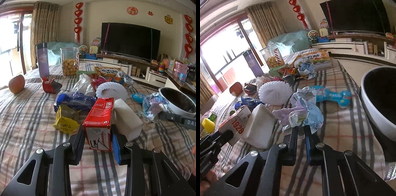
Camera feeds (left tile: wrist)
> Is the red carton at x=99, y=120 in front of the plaid cloth at x=21, y=120, as seen from the camera?
Yes.
> Tell me the distance between the plaid cloth at x=21, y=120 and pixel x=64, y=30. Measure in centimeters.
288.0 cm.
> Quick one: depth of pixel x=102, y=145 in centimeters?
10.0 cm.
> How far away from the viewer does pixel x=56, y=41 sit in centimeters?
227.0 cm.
